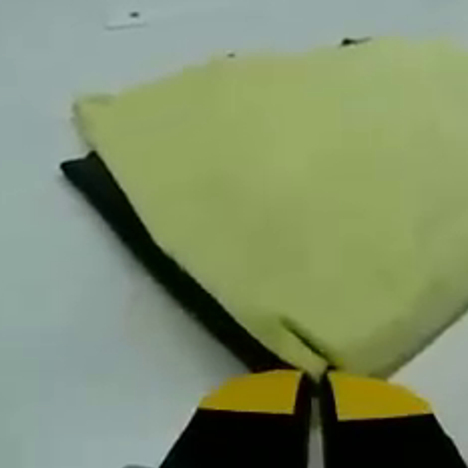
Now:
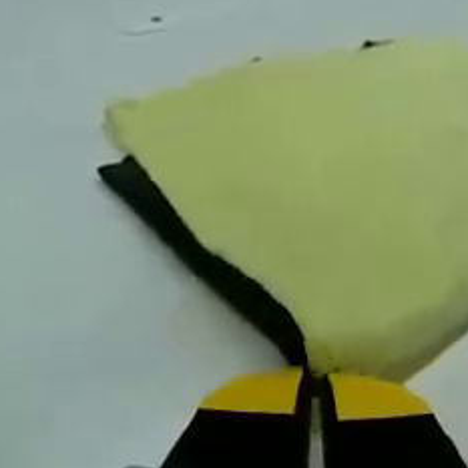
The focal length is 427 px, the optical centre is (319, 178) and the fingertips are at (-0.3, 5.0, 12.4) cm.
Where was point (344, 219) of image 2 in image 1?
[308, 220]
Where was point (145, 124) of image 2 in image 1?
[116, 119]
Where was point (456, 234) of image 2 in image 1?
[434, 234]
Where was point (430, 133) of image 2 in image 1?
[406, 133]
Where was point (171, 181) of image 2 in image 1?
[132, 179]
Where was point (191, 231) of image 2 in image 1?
[148, 231]
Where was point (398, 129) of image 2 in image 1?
[372, 129]
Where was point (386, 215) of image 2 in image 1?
[353, 216]
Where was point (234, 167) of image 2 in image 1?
[197, 165]
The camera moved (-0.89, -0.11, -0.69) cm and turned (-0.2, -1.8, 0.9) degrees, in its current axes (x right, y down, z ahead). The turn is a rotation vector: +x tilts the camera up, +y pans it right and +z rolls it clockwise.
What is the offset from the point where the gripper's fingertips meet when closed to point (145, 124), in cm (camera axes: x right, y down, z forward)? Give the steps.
Same point in image 1: (116, 119)
Lens distortion: too large to triangulate
Depth ≈ 22.0 cm
Right of the camera ≈ -9.5 cm
Down from the camera ≈ -3.0 cm
From the fingertips = (right, down, depth) - fingertips = (-9.5, -3.0, 22.0) - (-0.3, 5.0, 12.4) = (-9.2, -8.0, 9.6) cm
Between the fingers? no
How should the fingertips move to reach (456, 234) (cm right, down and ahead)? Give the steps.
Same point in image 1: (434, 234)
Lens distortion: too large to triangulate
Depth ≈ 19.2 cm
Right of the camera ≈ 6.5 cm
Down from the camera ≈ 2.6 cm
From the fingertips = (right, down, depth) - fingertips = (6.5, 2.6, 19.2) - (-0.3, 5.0, 12.4) = (6.8, -2.4, 6.8) cm
Between the fingers? no
